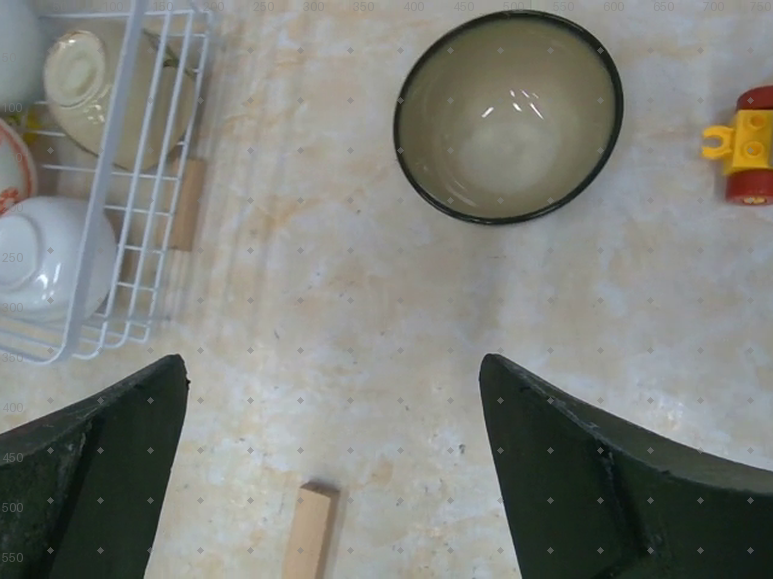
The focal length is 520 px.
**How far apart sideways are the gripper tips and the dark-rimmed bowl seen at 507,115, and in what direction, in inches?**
4.4 inches to the right

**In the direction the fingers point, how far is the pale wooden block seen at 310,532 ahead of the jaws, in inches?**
approx. 1.0 inches

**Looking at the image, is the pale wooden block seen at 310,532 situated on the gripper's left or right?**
left

